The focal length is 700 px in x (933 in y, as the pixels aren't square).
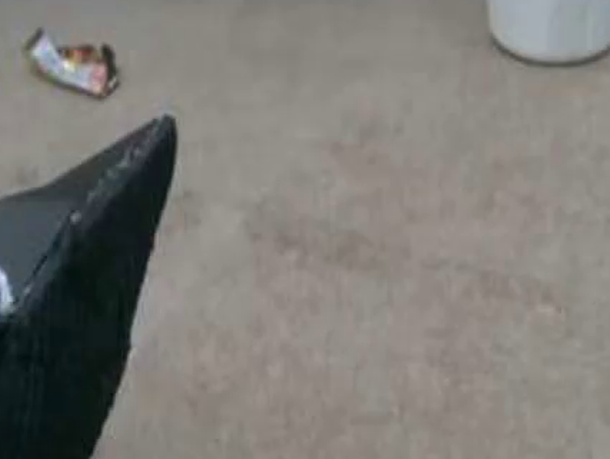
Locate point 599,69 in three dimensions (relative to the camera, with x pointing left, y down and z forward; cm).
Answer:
(-40.4, -16.3, 91.6)

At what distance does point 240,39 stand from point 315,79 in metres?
0.19

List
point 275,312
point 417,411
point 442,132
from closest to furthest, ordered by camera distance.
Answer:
point 417,411, point 275,312, point 442,132

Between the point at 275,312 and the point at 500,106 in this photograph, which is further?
the point at 500,106

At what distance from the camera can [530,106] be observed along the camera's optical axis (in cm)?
87.3

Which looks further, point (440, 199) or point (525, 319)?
point (440, 199)

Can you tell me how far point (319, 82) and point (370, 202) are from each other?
0.853ft

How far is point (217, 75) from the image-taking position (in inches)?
41.92

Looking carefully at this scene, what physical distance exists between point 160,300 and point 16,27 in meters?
0.76

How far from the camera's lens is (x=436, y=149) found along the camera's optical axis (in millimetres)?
843

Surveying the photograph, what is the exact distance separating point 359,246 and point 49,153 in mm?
460

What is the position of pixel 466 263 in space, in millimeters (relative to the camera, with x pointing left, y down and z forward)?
(-163, 26, 696)

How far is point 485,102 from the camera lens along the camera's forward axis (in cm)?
90.1

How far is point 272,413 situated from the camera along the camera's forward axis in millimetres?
606

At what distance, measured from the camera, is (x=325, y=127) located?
2.999 ft

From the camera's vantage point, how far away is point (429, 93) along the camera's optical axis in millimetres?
934

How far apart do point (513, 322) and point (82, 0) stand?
1.02 m

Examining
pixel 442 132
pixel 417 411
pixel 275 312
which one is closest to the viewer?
pixel 417 411

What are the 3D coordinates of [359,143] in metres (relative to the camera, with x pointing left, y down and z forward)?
(-0.070, -0.080, 0.874)

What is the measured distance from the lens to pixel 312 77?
3.332 ft

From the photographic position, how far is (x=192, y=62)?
1109 mm

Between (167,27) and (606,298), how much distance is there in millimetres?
833
